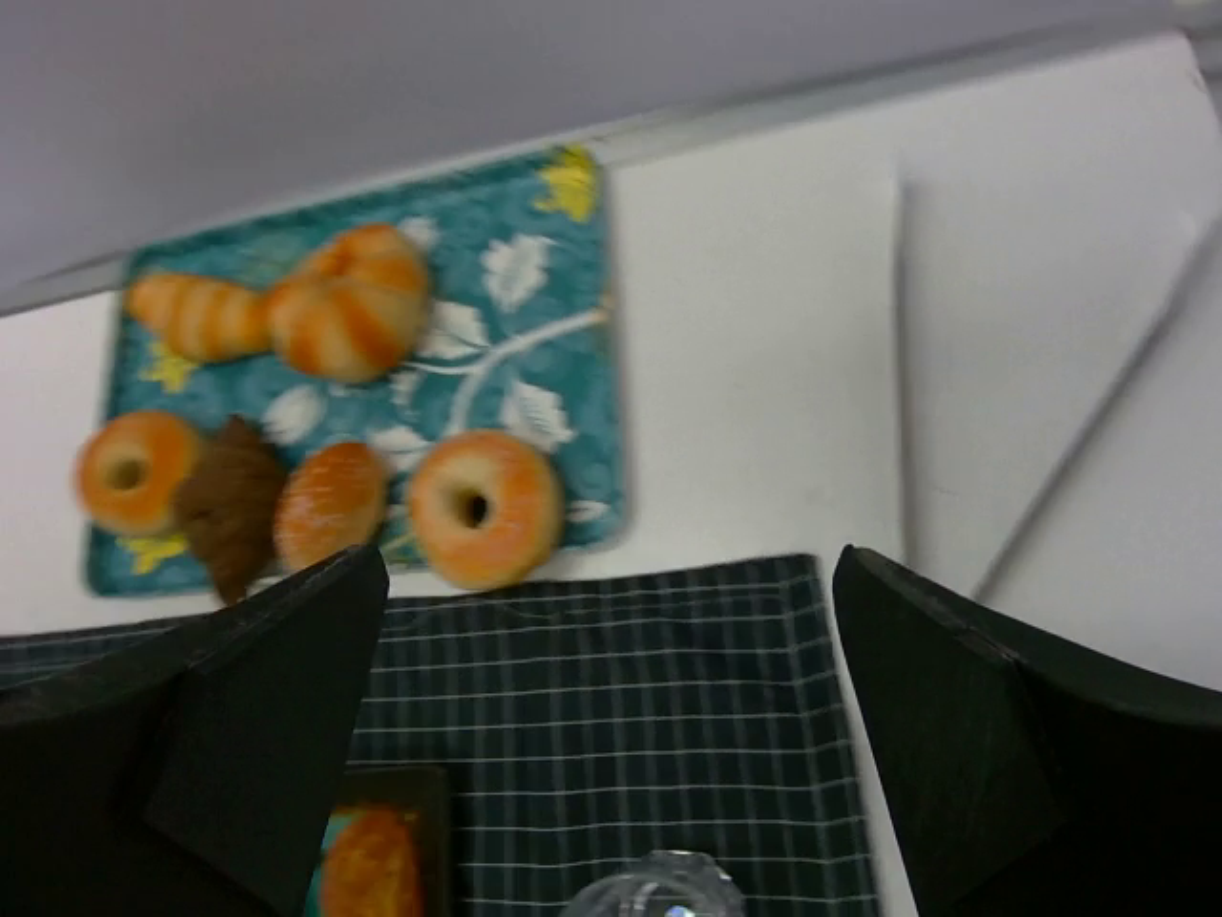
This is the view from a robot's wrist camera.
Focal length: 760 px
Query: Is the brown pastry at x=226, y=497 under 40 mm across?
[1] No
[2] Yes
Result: [1] No
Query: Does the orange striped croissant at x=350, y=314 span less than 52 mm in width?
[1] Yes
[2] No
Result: [2] No
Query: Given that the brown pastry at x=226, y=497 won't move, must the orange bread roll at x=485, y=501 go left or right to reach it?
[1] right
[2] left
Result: [2] left
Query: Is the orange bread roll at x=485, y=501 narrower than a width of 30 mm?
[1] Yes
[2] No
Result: [2] No
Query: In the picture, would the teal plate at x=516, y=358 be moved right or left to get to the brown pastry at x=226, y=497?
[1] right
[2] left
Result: [2] left
